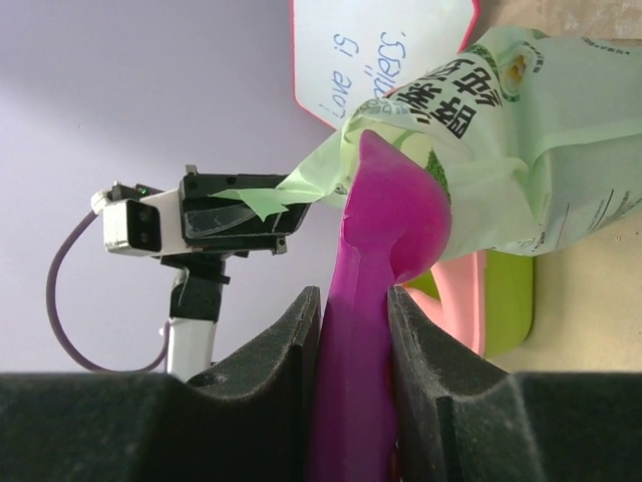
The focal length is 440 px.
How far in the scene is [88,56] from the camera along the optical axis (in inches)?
36.36

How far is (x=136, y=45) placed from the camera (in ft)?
3.045

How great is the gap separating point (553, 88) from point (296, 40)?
0.644m

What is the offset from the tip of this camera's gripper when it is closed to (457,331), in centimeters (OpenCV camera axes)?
(13.7, 8.0, 31.0)

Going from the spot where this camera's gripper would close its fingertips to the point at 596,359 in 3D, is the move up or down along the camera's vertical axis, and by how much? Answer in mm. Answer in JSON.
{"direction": "down", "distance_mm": 91}

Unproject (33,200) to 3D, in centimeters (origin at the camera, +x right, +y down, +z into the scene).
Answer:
(-58.8, -8.3, 94.4)

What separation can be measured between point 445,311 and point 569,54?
0.952ft

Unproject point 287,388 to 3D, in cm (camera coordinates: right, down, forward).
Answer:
(-0.6, 2.5, 7.4)

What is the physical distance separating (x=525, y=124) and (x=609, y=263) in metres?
0.197

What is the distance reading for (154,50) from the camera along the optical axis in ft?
3.057

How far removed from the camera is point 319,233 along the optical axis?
3.294 ft

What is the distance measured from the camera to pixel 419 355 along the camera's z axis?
83 millimetres

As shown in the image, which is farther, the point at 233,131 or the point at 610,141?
the point at 233,131

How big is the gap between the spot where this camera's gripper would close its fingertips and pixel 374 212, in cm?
4.0

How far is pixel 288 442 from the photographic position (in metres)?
0.074

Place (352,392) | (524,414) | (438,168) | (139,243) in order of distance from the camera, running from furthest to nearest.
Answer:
(139,243), (438,168), (352,392), (524,414)

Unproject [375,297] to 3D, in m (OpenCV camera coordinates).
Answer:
(0.017, 0.017, 0.133)

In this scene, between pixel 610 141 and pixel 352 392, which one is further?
pixel 610 141

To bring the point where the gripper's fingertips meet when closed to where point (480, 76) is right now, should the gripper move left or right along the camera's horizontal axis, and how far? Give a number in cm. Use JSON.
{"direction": "right", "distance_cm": 7.5}

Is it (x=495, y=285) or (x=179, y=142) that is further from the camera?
(x=179, y=142)

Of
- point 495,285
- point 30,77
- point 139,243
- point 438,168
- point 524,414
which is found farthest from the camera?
point 30,77

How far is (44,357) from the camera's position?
98.1cm

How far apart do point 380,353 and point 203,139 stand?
0.919 meters

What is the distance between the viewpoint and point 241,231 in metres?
0.398

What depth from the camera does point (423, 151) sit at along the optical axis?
215mm

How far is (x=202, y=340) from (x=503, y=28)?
47.5cm

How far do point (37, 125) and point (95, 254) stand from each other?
0.925 feet
